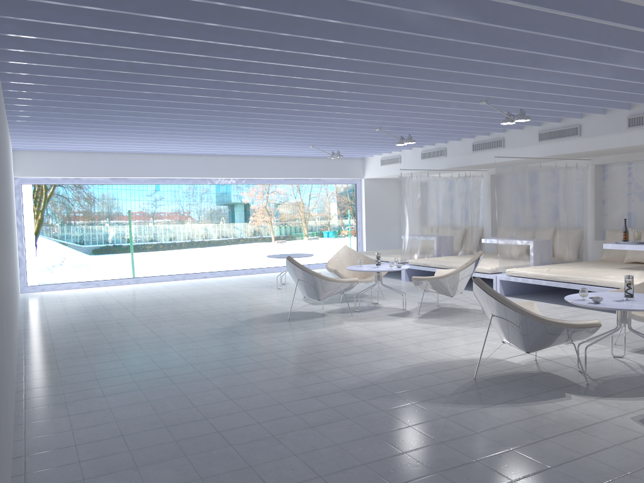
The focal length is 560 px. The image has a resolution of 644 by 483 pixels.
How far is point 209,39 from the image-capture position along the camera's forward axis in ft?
12.5

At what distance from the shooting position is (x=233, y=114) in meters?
6.81

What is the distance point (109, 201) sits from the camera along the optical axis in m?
11.8

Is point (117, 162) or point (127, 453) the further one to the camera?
point (117, 162)

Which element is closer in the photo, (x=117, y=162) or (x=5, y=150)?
(x=5, y=150)

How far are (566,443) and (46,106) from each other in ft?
18.6

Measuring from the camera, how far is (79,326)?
21.5 ft

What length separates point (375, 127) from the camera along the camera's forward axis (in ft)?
26.9

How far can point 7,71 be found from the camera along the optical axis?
447 cm

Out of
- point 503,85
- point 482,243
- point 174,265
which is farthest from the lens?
point 174,265

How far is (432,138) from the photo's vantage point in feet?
31.5

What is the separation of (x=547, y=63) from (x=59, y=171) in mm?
8181

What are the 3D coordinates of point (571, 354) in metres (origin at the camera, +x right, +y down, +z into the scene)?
(2.13, 0.96, 4.74)

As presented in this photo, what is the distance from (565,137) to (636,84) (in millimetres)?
1929

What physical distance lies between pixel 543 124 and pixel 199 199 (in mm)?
7580

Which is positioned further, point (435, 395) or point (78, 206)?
point (78, 206)

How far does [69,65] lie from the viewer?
4.36 metres

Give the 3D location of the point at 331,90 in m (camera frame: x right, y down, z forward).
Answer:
(0.10, -1.48, 5.46)

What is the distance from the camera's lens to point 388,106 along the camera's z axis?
6.62 metres

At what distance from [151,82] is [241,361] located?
8.52 ft

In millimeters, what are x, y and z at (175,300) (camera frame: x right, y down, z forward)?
(-2202, 885, 8398)

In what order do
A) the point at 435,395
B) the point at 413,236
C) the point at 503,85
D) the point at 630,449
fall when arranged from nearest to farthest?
the point at 630,449
the point at 435,395
the point at 503,85
the point at 413,236

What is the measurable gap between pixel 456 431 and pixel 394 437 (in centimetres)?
37
